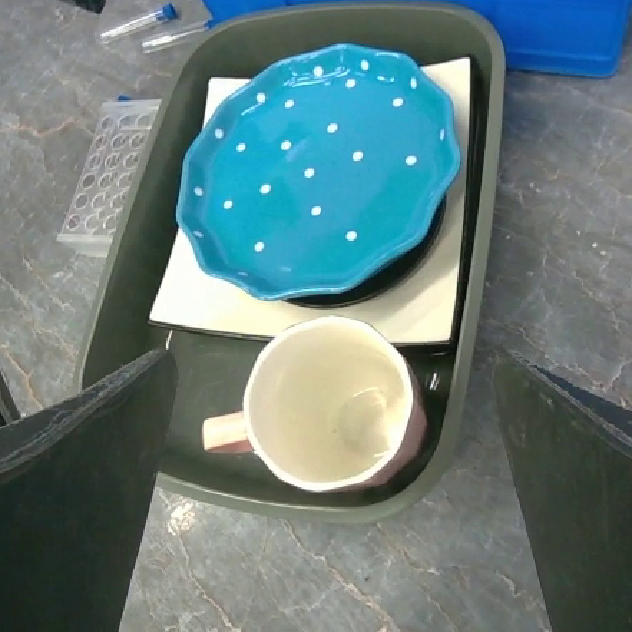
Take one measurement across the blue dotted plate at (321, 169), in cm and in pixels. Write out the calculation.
True size ≈ 19.2 cm
Edges: (196, 255), (440, 89)
Size in pixels = √((440 − 196)² + (255 − 89)²) = 295 px
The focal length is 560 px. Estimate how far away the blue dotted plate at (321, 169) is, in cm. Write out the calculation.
Distance = focal length × true size ÷ size in pixels = 560 × 19.2 ÷ 295 = 36.4 cm
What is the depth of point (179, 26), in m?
0.55
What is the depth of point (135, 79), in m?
0.54
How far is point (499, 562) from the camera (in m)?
0.32
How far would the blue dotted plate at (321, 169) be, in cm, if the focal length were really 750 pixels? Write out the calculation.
Distance = focal length × true size ÷ size in pixels = 750 × 19.2 ÷ 295 = 48.8 cm
